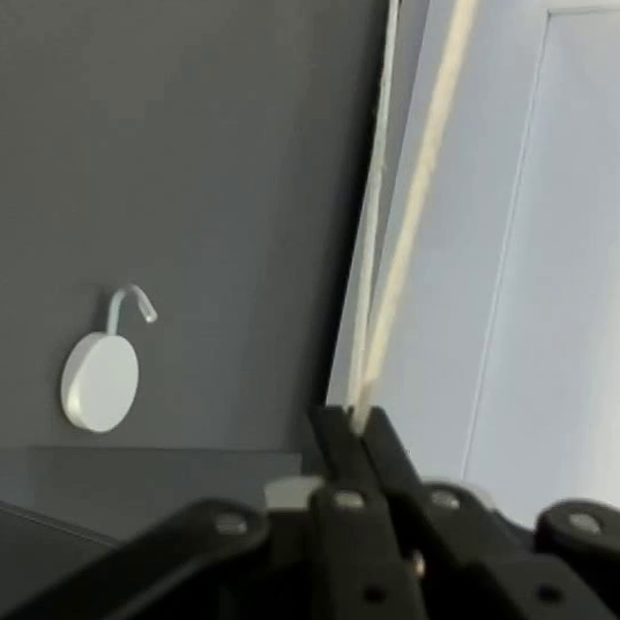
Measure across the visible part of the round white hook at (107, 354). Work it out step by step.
Actual size ≈ 5.2 cm
Opposite edges: (86, 429), (127, 285)
Apparent size = √((127 − 86)² + (429 − 285)²) = 150 px
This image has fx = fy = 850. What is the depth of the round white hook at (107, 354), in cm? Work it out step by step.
Distance from the camera = focal length × actual size / apparent size = 850 × 5.2 / 150 = 29.5 cm
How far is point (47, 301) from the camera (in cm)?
26.6
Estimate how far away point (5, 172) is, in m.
0.241
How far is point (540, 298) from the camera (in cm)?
37.5
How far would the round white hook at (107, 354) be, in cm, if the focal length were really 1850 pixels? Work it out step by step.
Distance from the camera = focal length × actual size / apparent size = 1850 × 5.2 / 150 = 64.1 cm
